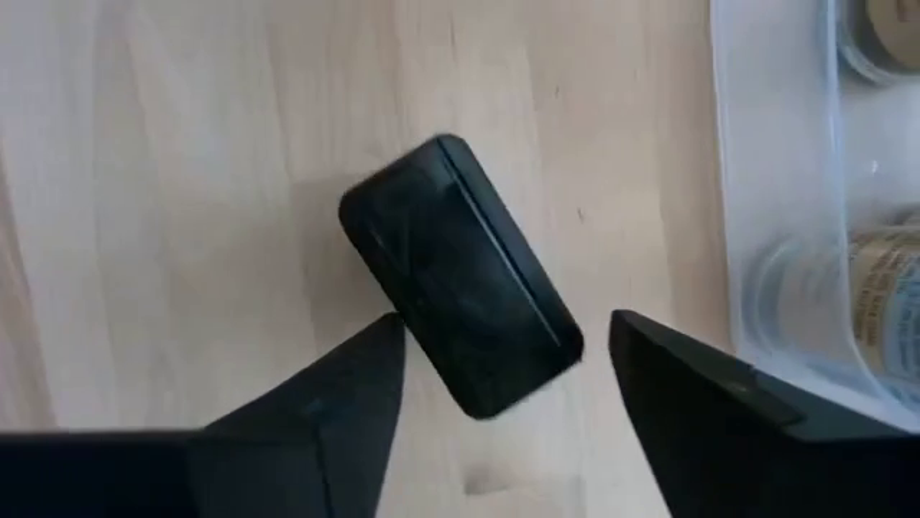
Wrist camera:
### In 3D, how far are the fingertips from the jar at (889,302)? Tell me briefly.
roughly 11.3 cm

